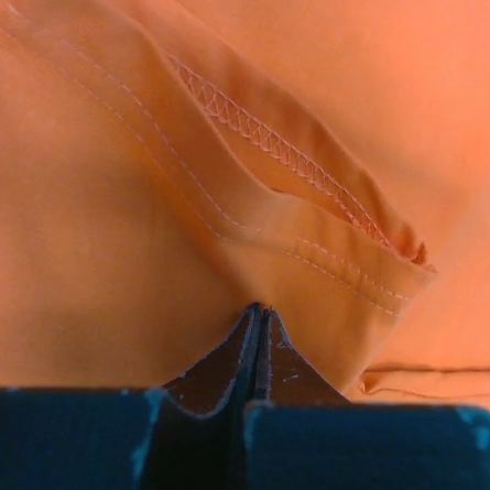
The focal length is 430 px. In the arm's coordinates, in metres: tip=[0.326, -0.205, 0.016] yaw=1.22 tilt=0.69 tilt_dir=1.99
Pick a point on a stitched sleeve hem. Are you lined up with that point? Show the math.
Stitched sleeve hem: at (294, 208)
Where the gripper would land if lowered vertically: (258, 313)
Error right in the picture ≈ 0.013 m
Error up in the picture ≈ 0.037 m
Picture right, in the arm's axes = (cos(yaw), sin(yaw)) = (cos(1.22), sin(1.22)) = (0.344, 0.939)
Picture up, in the arm's axes = (-sin(yaw), cos(yaw)) = (-0.939, 0.344)
Move = error right × picture right + error up × picture up = 0.013 × (0.344, 0.939) + 0.037 × (-0.939, 0.344) = (-0.030, 0.025) m
Target = tip + move = (0.326, -0.205) + (-0.030, 0.025) = (0.296, -0.180) m
Distance to move = √((-0.030)² + 0.025²) = 0.039 m
Lined up (within 0.02 m)? 0.039 ≥ 0.02, so no
